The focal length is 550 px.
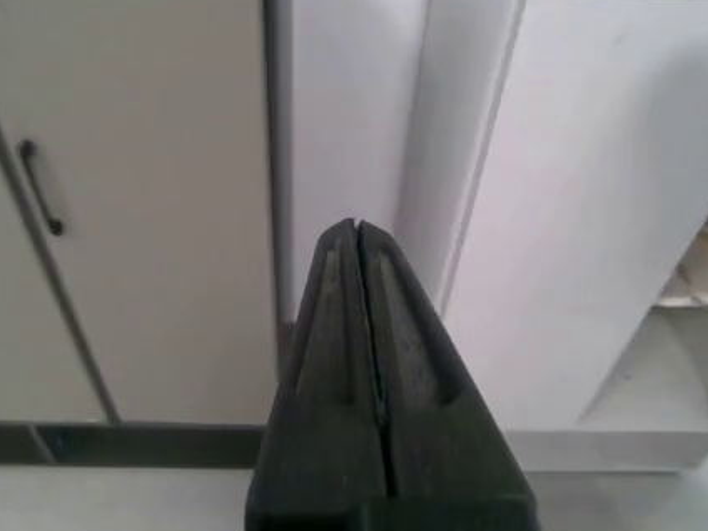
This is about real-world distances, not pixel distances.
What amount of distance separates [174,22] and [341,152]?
475 millimetres

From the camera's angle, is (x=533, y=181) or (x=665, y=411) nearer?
(x=533, y=181)

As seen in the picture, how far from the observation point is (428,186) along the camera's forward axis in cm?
75.7

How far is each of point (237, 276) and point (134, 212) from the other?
0.457 feet

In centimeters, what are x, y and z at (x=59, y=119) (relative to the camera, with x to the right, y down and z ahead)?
(-28.1, -13.9, 50.0)

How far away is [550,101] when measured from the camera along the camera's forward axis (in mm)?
522

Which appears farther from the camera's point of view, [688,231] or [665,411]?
[665,411]

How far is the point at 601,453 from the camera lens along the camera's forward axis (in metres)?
1.06

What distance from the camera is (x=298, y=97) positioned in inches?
32.55

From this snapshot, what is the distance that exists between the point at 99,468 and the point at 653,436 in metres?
1.02

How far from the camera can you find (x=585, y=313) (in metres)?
0.75

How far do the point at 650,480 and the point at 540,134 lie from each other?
0.83 metres

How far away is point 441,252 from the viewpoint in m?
0.68

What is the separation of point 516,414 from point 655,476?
14.85 inches

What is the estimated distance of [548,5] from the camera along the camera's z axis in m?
0.46

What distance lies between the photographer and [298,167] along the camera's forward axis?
91.0cm

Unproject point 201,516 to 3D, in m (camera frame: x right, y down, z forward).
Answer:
(-0.267, 0.437, 0.935)

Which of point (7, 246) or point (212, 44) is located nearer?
point (212, 44)

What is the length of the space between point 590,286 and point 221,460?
0.67 m

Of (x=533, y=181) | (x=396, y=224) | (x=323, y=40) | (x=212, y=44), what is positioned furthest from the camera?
(x=396, y=224)

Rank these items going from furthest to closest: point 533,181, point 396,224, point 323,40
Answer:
point 396,224 > point 323,40 > point 533,181

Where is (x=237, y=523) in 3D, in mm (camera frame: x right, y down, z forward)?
(-202, 444, 931)

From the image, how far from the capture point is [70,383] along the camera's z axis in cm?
78.4
